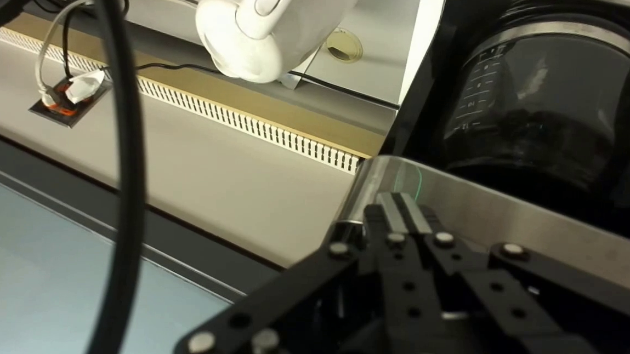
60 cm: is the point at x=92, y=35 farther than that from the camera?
Yes

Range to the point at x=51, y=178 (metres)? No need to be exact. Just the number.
0.71

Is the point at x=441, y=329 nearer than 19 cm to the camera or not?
Yes

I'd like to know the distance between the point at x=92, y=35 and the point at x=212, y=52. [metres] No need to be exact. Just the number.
0.51

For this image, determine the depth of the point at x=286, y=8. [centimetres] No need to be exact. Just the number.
37

